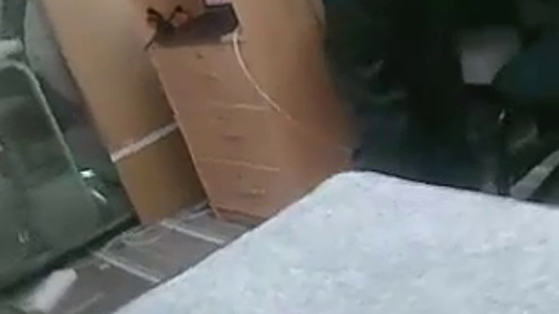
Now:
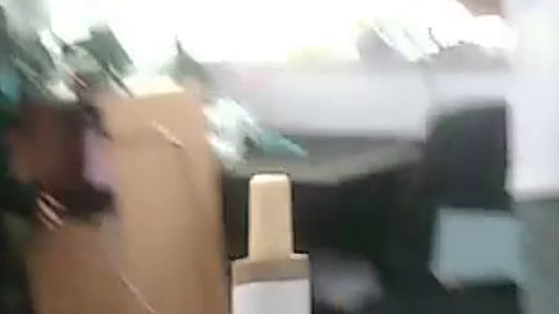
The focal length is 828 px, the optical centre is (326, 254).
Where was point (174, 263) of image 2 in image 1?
[302, 65]
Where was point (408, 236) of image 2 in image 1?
out of view
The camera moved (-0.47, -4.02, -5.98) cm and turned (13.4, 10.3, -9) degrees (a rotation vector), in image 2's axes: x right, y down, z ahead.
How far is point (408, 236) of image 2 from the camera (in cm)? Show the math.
In image 1: out of view, so can't triangulate
Estimated depth ≈ 204.7 cm
